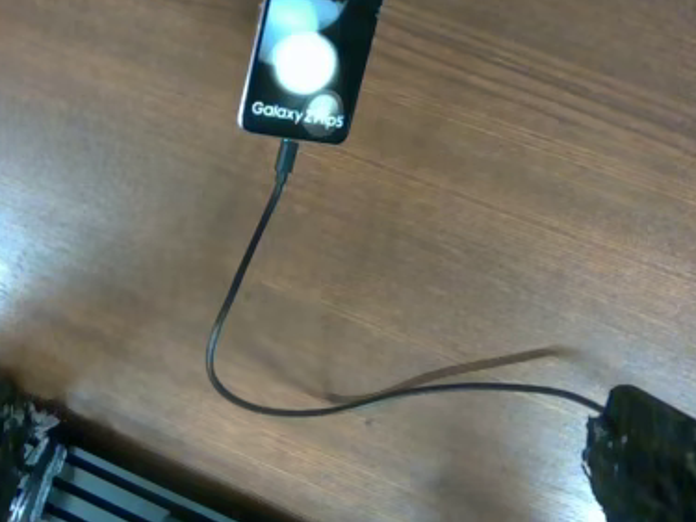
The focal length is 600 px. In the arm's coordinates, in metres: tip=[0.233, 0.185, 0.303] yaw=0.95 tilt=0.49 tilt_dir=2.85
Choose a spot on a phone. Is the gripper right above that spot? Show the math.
Phone: pixel (310, 54)
Going straight down, the gripper lands at: (398, 259)
Gap right in the image ~ -0.044 m
Gap up in the image ~ 0.117 m
Image right, in the arm's axes = (cos(yaw), sin(yaw)) = (cos(0.95), sin(0.95)) = (0.582, 0.813)
Image up, in the arm's axes = (-sin(yaw), cos(yaw)) = (-0.813, 0.582)
Move = gap right * image right + gap up * image up = -0.044 * (0.582, 0.813) + 0.117 * (-0.813, 0.582) = (-0.121, 0.032) m
New position = tip + move = (0.233, 0.185) + (-0.121, 0.032) = (0.112, 0.217) m
Distance to move = sqrt((-0.121)**2 + 0.032**2) = 0.125 m
Lined up (within 0.02 m)? 0.125 >= 0.02, so no
